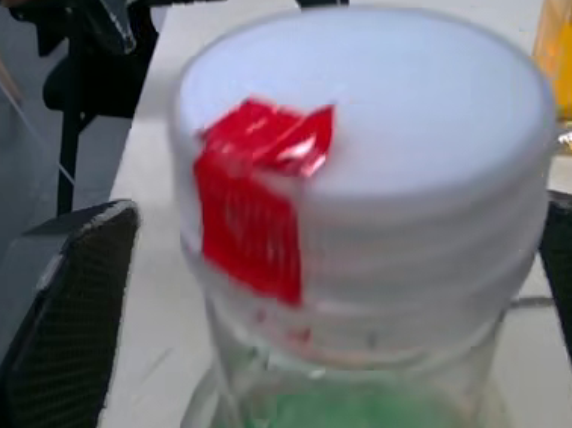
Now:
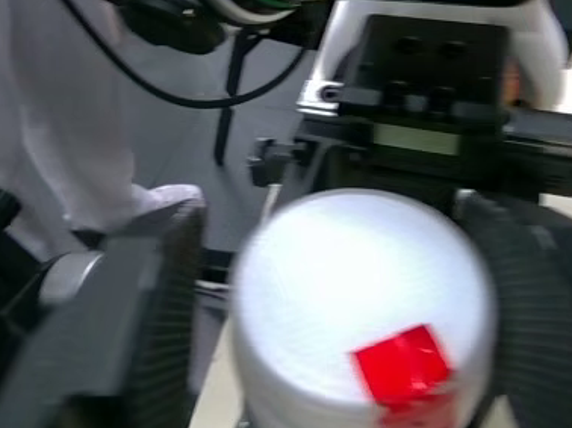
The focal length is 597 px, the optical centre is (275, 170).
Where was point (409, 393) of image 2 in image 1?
moved
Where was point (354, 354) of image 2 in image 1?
moved
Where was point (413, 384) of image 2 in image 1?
moved
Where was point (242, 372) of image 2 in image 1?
moved
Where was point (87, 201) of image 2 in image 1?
out of view
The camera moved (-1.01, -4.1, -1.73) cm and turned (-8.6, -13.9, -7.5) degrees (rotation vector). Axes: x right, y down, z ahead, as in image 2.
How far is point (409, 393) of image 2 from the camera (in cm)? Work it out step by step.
Same point in image 1: it moved, so can't triangulate
Depth by eye: about 7.2 cm
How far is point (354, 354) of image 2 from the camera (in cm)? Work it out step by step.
Same point in image 1: it moved, so can't triangulate
Depth by eye: about 7.7 cm
